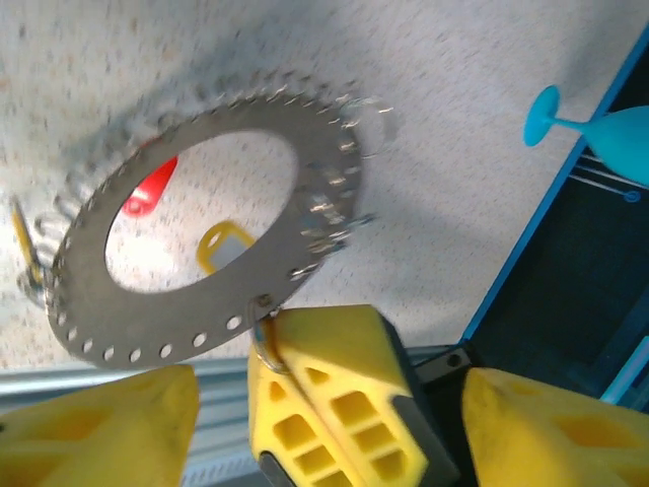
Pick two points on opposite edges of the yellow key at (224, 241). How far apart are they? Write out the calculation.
Actual size ≈ 4.0 cm
Endpoints: (198, 262), (242, 228)
Size in the image = sqrt((242 - 198)^2 + (262 - 228)^2) = 56 px
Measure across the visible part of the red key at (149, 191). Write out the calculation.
Actual size ≈ 4.5 cm
Endpoints: (131, 216), (176, 156)
Size in the image = sqrt((176 - 131)^2 + (216 - 156)^2) = 75 px
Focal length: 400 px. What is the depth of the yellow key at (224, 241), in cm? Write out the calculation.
Distance from the camera = focal length * actual size / size in the image = 400 * 4.0 / 56 = 28.6 cm
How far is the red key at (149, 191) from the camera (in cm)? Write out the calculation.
Distance from the camera = focal length * actual size / size in the image = 400 * 4.5 / 75 = 24.0 cm
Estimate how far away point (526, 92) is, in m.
0.447
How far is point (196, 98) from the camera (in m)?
0.230
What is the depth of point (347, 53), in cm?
27.9
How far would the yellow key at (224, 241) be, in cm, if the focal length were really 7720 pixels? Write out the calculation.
Distance from the camera = focal length * actual size / size in the image = 7720 * 4.0 / 56 = 551.4 cm
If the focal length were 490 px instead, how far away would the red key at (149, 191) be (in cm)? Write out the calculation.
Distance from the camera = focal length * actual size / size in the image = 490 * 4.5 / 75 = 29.4 cm
